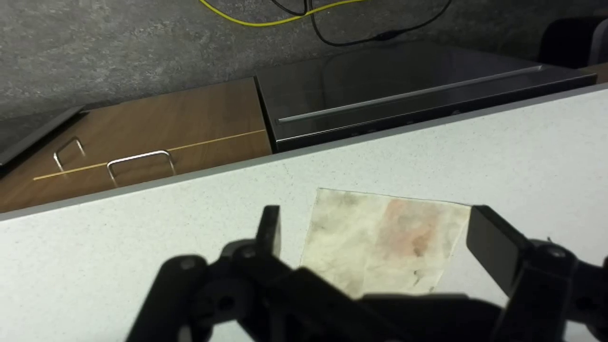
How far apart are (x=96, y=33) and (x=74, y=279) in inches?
39.14

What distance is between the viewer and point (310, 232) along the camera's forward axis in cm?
58.9

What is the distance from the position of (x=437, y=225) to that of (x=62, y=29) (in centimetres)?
134.3

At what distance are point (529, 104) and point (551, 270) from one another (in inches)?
22.21

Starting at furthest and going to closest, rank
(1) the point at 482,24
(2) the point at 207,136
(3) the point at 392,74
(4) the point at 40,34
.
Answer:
1. (1) the point at 482,24
2. (4) the point at 40,34
3. (3) the point at 392,74
4. (2) the point at 207,136

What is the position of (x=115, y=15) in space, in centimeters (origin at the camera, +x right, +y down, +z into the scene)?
(-65.1, -53.7, 120.0)

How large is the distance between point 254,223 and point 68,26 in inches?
44.16

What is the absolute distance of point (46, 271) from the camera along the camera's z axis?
1.785 feet

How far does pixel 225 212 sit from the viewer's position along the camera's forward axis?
54.9 cm

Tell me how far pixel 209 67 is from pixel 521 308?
136.6cm

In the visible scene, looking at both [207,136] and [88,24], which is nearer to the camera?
[207,136]

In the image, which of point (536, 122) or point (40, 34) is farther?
point (40, 34)

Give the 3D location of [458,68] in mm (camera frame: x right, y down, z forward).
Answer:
(360, -243, 820)

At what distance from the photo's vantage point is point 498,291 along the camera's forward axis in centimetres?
72.7

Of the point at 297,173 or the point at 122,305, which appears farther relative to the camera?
the point at 122,305

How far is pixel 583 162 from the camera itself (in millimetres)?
630

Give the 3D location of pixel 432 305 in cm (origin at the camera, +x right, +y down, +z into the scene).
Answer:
(3.4, 3.6, 9.3)

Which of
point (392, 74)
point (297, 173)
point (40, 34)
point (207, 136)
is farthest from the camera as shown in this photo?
point (40, 34)

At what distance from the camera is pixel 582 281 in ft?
0.362

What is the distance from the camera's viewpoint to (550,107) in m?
0.567

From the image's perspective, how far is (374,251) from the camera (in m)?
0.630

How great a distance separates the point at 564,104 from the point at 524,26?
1094 millimetres

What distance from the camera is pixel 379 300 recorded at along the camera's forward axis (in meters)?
0.094
